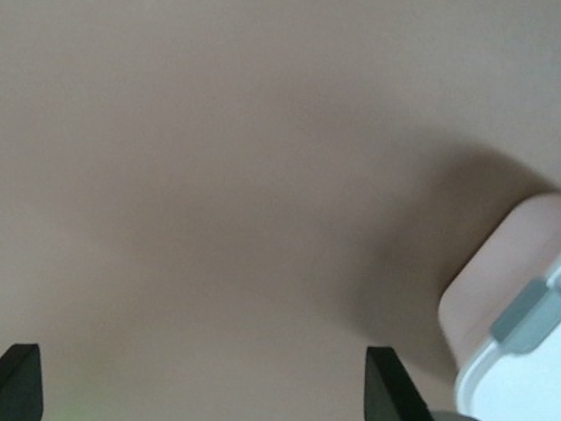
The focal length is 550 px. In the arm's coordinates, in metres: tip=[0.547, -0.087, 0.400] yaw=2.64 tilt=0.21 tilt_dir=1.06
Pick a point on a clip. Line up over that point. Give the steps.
Clip: pixel (526, 317)
Where the gripper would land: (227, 111)
Offset right in the picture ~ 0.242 m
Offset up in the picture ~ -0.143 m
Picture right, in the arm's axes = (cos(yaw), sin(yaw)) = (cos(2.64), sin(2.64)) = (-0.877, 0.481)
Picture up, in the arm's axes = (-sin(yaw), cos(yaw)) = (-0.481, -0.877)
Move = offset right * picture right + offset up * picture up = 0.242 * (-0.877, 0.481) + (-0.143) * (-0.481, -0.877) = (-0.143, 0.242) m
New position = tip + move = (0.547, -0.087) + (-0.143, 0.242) = (0.404, 0.155) m
Length of the move = sqrt((-0.143)**2 + 0.242**2) = 0.281 m
Lined up before the move (within 0.02 m)? 0.281 >= 0.02, so no
